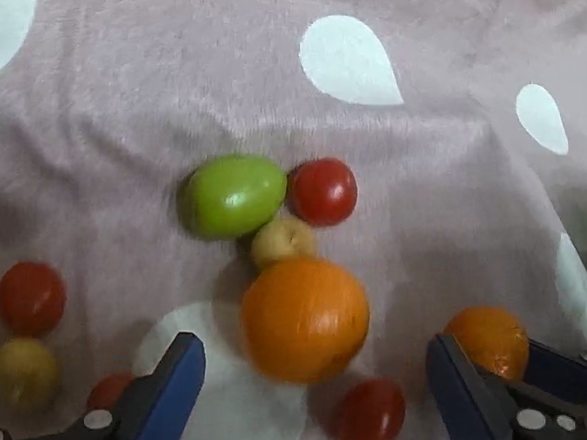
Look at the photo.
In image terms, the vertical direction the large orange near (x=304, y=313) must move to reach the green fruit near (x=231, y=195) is up.
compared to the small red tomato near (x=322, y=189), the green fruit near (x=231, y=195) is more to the left in this shot.
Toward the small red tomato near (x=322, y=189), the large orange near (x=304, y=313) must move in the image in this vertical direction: up.
